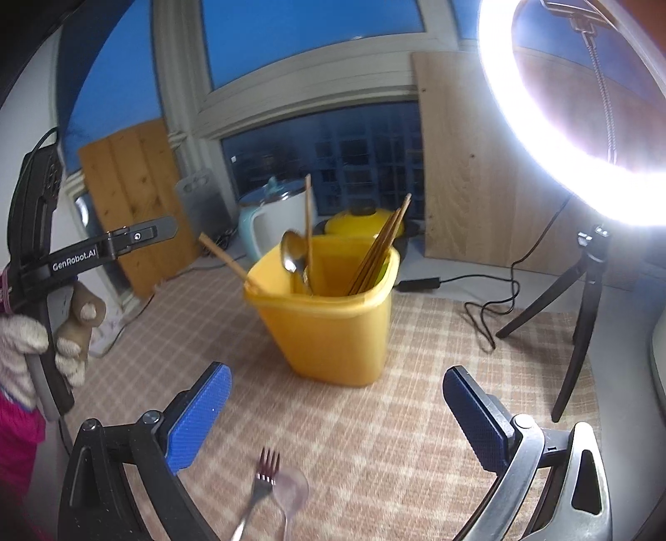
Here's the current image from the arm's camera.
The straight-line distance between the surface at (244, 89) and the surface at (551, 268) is 80.3 centimeters.
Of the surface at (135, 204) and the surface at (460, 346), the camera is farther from the surface at (135, 204).
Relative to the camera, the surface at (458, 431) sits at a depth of 21.5 centimeters.
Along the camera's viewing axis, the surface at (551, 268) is 37.1 centimeters out.
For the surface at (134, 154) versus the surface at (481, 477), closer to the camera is the surface at (481, 477).
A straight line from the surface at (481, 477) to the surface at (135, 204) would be 81.7 centimeters long.
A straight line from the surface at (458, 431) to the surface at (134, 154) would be 83.4 centimeters long.
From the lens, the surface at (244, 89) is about 46.4 centimeters away.
